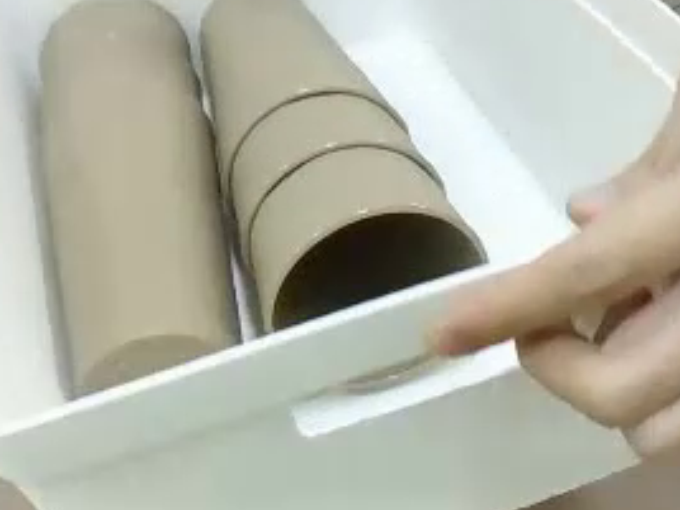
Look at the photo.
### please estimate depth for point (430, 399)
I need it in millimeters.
Around 259 mm.

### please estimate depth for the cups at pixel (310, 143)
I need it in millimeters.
Around 343 mm.

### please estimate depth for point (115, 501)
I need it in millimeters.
Around 255 mm.

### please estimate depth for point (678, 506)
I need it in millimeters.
Around 508 mm.

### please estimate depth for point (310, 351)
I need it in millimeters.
Around 232 mm.

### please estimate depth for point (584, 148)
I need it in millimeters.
Around 374 mm.

